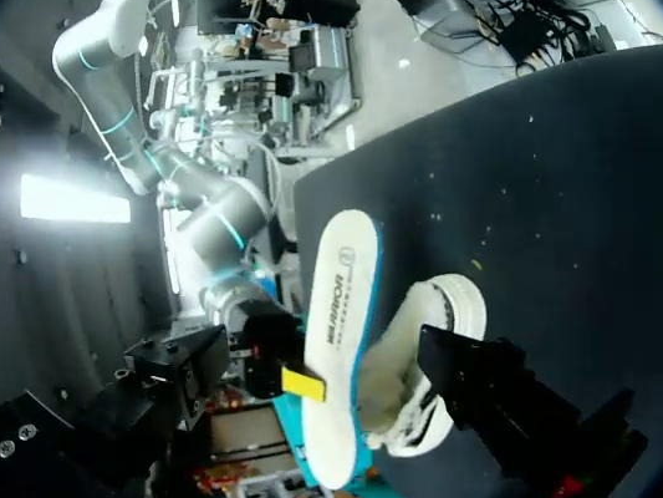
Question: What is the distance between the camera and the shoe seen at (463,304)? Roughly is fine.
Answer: 21 centimetres or so.

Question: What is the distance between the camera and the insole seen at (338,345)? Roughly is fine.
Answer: 18 centimetres or so.

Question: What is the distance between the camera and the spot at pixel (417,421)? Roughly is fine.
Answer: 21 centimetres or so.

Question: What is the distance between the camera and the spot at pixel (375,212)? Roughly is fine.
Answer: 37 centimetres or so.

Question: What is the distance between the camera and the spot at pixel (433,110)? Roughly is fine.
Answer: 104 centimetres or so.

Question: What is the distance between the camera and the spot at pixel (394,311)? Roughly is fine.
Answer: 35 centimetres or so.

